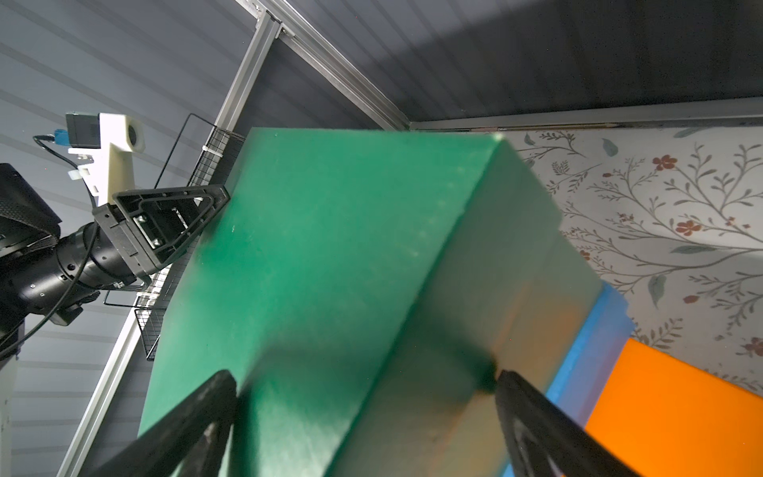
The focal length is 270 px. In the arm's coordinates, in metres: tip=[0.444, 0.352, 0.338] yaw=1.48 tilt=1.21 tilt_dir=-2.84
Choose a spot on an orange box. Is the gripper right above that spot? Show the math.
Orange box: at (676, 421)
Going straight down, the gripper lands at: (371, 387)
Error right in the image ≈ 0.065 m
Error up in the image ≈ -0.007 m
Image right, in the arm's axes = (cos(yaw), sin(yaw)) = (cos(1.48), sin(1.48)) = (0.091, 0.996)
Image up, in the arm's axes = (-sin(yaw), cos(yaw)) = (-0.996, 0.091)
Move = error right × image right + error up × image up = 0.065 × (0.091, 0.996) + (-0.007) × (-0.996, 0.091) = (0.013, 0.064) m
New position = tip + move = (0.444, 0.352) + (0.013, 0.064) = (0.457, 0.416) m
Distance to move = √(0.013² + 0.064²) = 0.065 m
Lined up (within 0.02 m)? 0.065 ≥ 0.02, so no
